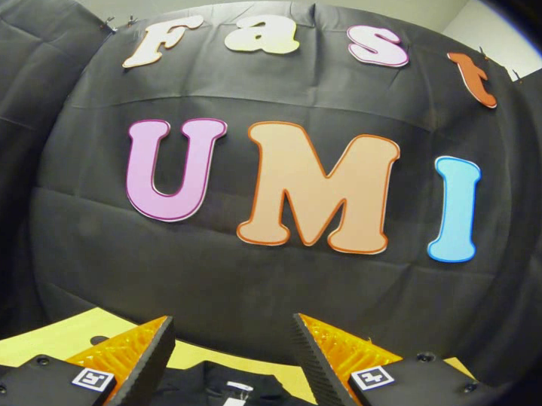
Q1. Between the surface at 203,138 and the surface at 365,287, how far is it in millimetres?
A1. 566 millimetres

Q2. Give the depth of the surface at 56,119 relative to the camera. (Unit: millimetres)
A2. 656 millimetres

Q3. What depth would a depth sensor at the camera report for the surface at 365,287 in millimetres?
A3. 527 millimetres

